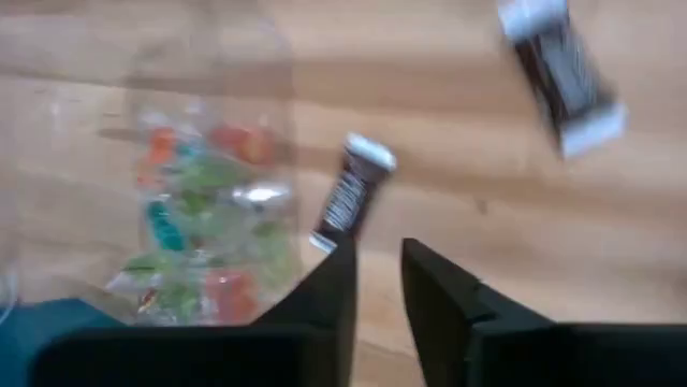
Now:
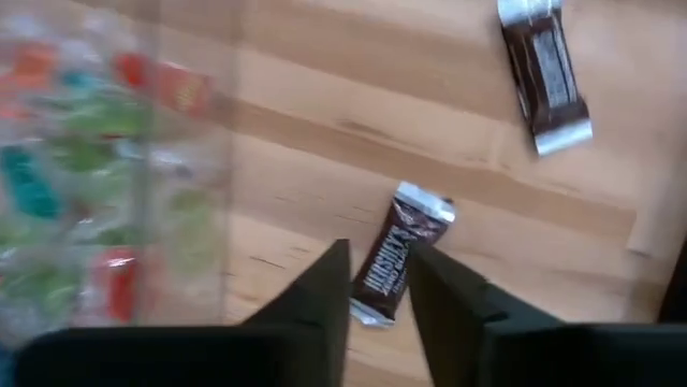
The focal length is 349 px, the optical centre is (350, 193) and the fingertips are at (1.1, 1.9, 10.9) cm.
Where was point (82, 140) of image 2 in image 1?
[193, 193]
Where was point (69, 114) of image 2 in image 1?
[182, 176]
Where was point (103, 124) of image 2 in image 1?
[203, 180]
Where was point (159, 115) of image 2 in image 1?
[238, 168]
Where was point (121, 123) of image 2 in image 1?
[215, 177]
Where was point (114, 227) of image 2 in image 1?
[218, 254]
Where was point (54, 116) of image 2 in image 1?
[174, 179]
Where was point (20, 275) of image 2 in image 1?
[166, 292]
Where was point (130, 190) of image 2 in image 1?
[227, 226]
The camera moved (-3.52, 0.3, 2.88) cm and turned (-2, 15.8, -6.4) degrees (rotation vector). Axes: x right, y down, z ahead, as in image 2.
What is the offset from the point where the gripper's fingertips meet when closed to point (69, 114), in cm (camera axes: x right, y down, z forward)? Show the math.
In image 1: (182, 176)
Lens distortion: small, but the point shifts too little to triangulate reliably
Depth by eye: about 18.2 cm
Right of the camera: about -14.9 cm
Down from the camera: about -4.2 cm
Offset = (right, down, depth) - fingertips = (-14.9, -4.2, 18.2) - (1.1, 1.9, 10.9) = (-16.0, -6.1, 7.3) cm
Is that point where the fingertips would close? no
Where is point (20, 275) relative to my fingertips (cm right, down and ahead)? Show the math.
In image 1: (166, 292)
Lens distortion: small, but the point shifts too little to triangulate reliably
Depth by eye: about 18.9 cm
Right of the camera: about -18.1 cm
Down from the camera: about 4.5 cm
Offset = (right, down, depth) - fingertips = (-18.1, 4.5, 18.9) - (1.1, 1.9, 10.9) = (-19.2, 2.6, 8.0) cm
Is that point where the fingertips would close? no
